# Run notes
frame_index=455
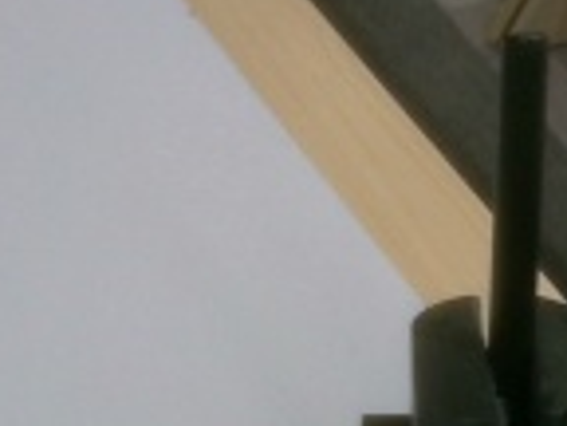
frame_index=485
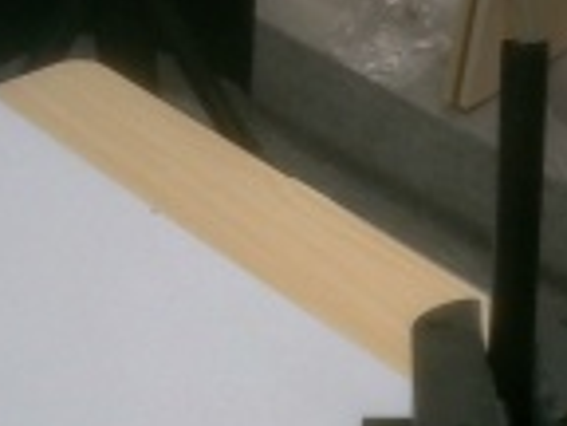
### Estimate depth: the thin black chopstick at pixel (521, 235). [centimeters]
8.9 centimetres

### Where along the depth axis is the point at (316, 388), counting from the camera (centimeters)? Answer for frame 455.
33.0 centimetres

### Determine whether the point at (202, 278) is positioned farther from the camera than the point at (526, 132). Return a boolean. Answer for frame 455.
true

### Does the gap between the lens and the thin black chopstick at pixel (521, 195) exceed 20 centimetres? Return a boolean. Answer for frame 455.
false

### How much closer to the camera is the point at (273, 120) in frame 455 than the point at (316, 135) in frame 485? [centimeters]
136.3 centimetres

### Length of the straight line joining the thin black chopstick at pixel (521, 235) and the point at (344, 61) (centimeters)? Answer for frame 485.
179.8 centimetres

